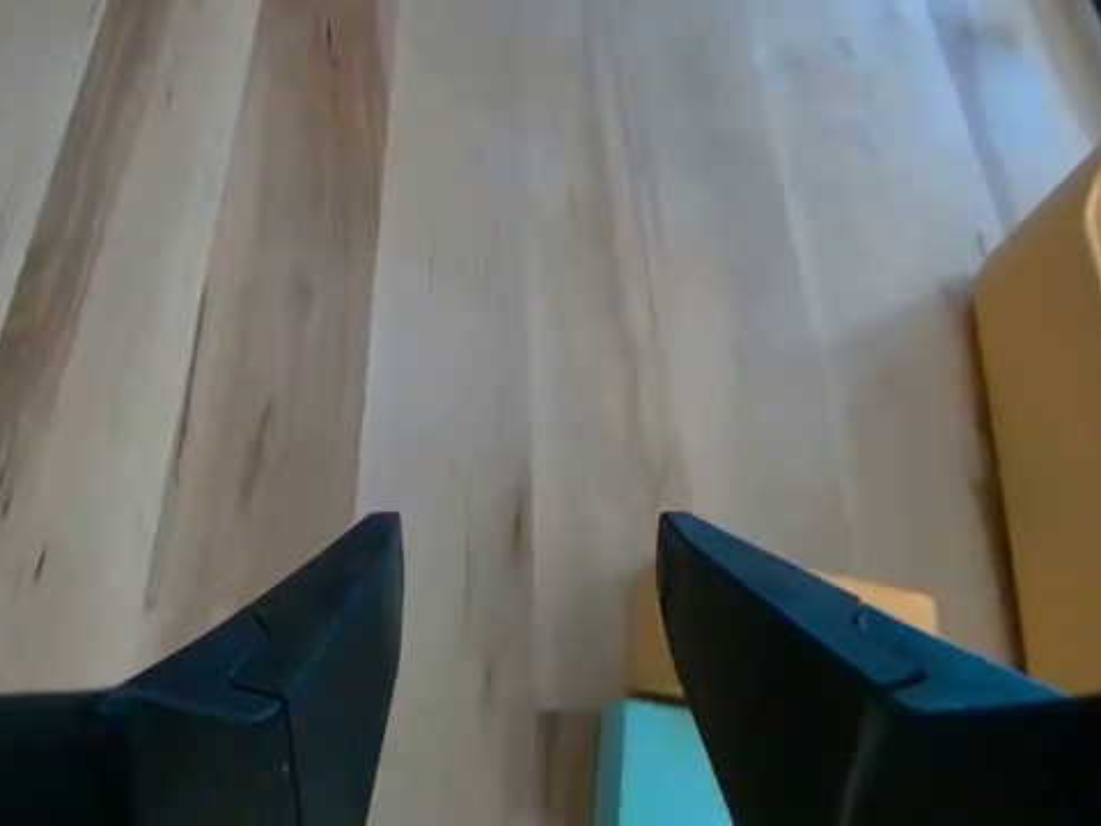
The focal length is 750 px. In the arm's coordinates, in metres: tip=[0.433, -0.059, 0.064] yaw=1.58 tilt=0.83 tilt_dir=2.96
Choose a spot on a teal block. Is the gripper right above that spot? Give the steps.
Teal block: at (661, 769)
Spot straight below the gripper: (453, 630)
Offset right in the picture ≈ 0.041 m
Offset up in the picture ≈ -0.029 m
Picture right, in the arm's axes = (cos(yaw), sin(yaw)) = (cos(1.58), sin(1.58)) = (-0.009, 1.000)
Picture up, in the arm's axes = (-sin(yaw), cos(yaw)) = (-1.000, -0.009)
Move = offset right × picture right + offset up × picture up = 0.041 × (-0.009, 1.000) + (-0.029) × (-1.000, -0.009) = (0.029, 0.041) m
Target = tip + move = (0.433, -0.059) + (0.029, 0.041) = (0.462, -0.018) m
Length of the move = √(0.029² + 0.041²) = 0.050 m
Lined up (within 0.02 m)? 0.050 ≥ 0.02, so no
